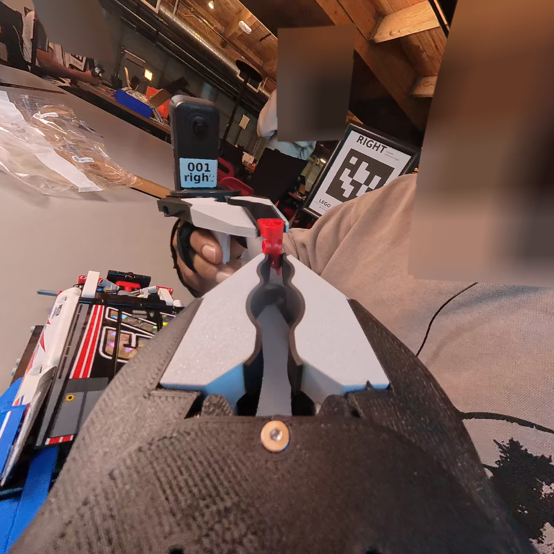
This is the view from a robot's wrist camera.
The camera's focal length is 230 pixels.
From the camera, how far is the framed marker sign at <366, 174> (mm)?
724 millimeters
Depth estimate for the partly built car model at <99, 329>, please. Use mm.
142 millimeters
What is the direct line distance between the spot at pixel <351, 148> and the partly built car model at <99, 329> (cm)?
81.0 centimeters
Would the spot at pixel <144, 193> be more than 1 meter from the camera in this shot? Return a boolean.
false
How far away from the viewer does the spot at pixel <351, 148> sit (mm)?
732 millimeters
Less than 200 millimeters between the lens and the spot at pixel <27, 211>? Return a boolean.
false
